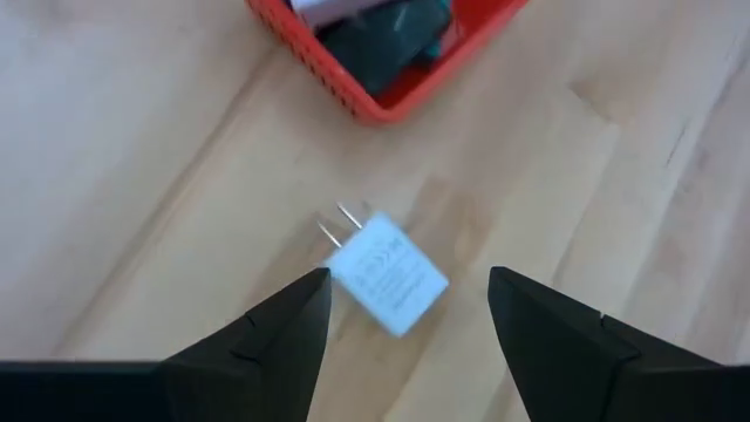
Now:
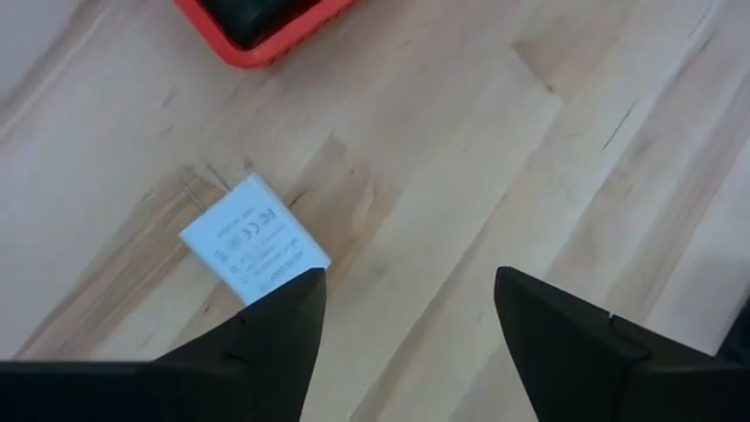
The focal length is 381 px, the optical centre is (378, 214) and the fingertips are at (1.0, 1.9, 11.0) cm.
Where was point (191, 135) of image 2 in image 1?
[320, 184]
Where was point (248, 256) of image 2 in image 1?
[382, 280]
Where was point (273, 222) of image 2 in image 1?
[400, 249]
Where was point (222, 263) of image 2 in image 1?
[361, 287]
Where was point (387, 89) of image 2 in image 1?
[471, 133]
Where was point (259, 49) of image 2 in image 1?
[400, 106]
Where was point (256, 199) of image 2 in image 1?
[385, 230]
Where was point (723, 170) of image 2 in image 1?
out of view
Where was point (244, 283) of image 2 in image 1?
[379, 303]
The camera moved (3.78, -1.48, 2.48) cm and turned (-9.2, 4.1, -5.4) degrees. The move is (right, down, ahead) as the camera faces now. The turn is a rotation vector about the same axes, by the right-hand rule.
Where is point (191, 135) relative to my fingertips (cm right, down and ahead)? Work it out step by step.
Same point in image 1: (320, 184)
Lens distortion: small
Without the rotation = (320, 184) rotated by (9.2, -4.1, 5.4) degrees = (296, 113)
Parallax in x = 296 − 191 = 105 px
Pixels from centre = 296 − 378 = -82 px
Depth = (focal length × move right − pixels from centre × move ahead) ÷ parallax = (381 × 3.78 − (-82) × 2.48) ÷ 105 = (1440.18 − (-203.36)) ÷ 105 = 1643.54 ÷ 105 = 15.7 cm
Right of the camera = (x − centre x) × depth ÷ focal length = (191 − 378) × 15.7 ÷ 381 = -7.7 cm
Down from the camera = (y − centre y) × depth ÷ focal length = (135 − 214) × 15.7 ÷ 381 = -3.3 cm
From the fingertips = (right, down, depth) − fingertips = (-7.7, -3.3, 15.7) − (1.0, 1.9, 11.0) = (-8.7, -5.2, 4.7) cm
Is that point where the fingertips would close? no
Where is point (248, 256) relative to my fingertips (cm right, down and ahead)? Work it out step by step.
Same point in image 1: (382, 280)
Lens distortion: small
Without the rotation = (382, 280) rotated by (9.2, -4.1, 5.4) degrees = (352, 217)
Parallax in x = 352 − 248 = 104 px
Pixels from centre = 352 − 378 = -26 px
Depth = (focal length × move right − pixels from centre × move ahead) ÷ parallax = (381 × 3.78 − (-26) × 2.48) ÷ 104 = (1440.18 − (-64.48)) ÷ 104 = 1504.66 ÷ 104 = 14.5 cm
Right of the camera = (x − centre x) × depth ÷ focal length = (248 − 378) × 14.5 ÷ 381 = -4.9 cm
Down from the camera = (y − centre y) × depth ÷ focal length = (256 − 214) × 14.5 ÷ 381 = 1.6 cm
From the fingertips = (right, down, depth) − fingertips = (-4.9, 1.6, 14.5) − (1.0, 1.9, 11.0) = (-5.9, -0.3, 3.5) cm
Is that point where the fingertips would close? no
